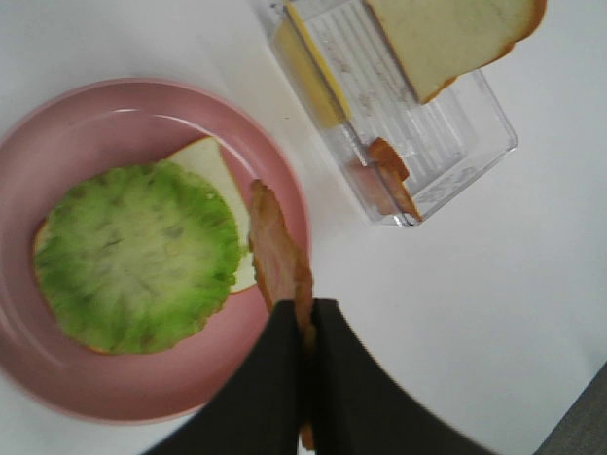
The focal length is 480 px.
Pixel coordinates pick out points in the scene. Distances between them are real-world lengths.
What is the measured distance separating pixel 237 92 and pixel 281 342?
293mm

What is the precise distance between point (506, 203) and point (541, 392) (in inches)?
6.85

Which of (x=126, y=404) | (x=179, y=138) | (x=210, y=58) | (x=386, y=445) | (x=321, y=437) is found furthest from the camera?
(x=210, y=58)

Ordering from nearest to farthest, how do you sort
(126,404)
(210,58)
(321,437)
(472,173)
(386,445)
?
(386,445) → (321,437) → (126,404) → (210,58) → (472,173)

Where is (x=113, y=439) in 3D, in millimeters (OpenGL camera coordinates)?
(-117, -130, -303)

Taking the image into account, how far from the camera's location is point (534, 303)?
1.487ft

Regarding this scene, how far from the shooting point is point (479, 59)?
35.3cm

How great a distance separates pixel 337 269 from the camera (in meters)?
0.376

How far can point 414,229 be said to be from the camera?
408 mm

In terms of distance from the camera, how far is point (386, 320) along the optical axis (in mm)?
390

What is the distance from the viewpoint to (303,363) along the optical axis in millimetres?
104

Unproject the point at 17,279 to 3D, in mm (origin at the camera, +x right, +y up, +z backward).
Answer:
(-168, -30, -285)

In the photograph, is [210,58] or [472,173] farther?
[472,173]

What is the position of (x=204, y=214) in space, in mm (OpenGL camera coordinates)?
(-63, 8, -308)

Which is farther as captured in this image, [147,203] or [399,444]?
[147,203]

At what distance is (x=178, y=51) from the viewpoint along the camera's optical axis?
342 millimetres

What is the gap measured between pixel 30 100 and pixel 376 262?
271 millimetres

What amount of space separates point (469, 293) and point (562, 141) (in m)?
0.195

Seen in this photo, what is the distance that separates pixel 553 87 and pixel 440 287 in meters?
0.249

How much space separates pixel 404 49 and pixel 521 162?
16.6cm

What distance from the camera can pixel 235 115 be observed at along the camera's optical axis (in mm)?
322

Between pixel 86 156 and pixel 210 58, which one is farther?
pixel 210 58

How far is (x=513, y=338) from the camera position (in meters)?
0.439
